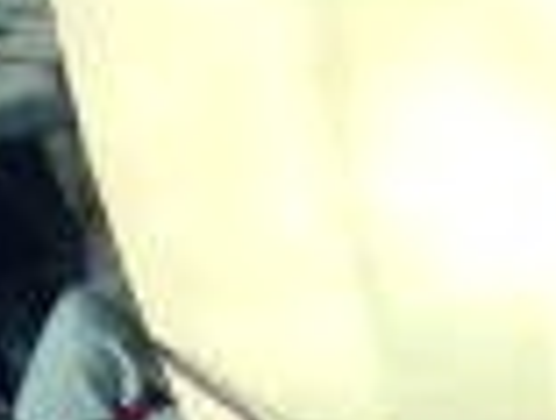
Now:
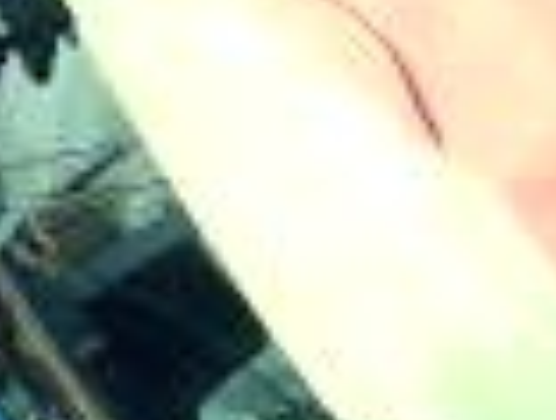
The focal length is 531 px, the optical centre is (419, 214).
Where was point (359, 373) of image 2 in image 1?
[181, 260]
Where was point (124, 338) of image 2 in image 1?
out of view
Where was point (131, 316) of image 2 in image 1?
out of view
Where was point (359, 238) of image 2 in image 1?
[228, 103]
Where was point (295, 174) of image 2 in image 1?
[186, 24]
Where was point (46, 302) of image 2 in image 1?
out of view
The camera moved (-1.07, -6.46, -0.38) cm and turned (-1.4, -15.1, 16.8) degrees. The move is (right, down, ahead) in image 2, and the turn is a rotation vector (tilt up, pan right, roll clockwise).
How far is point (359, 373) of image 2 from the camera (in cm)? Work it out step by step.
In image 1: (181, 260)
Lens distortion: too large to triangulate
Depth by eye: about 39.0 cm
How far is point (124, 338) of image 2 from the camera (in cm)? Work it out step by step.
In image 1: out of view, so can't triangulate
Depth by eye: about 182.5 cm
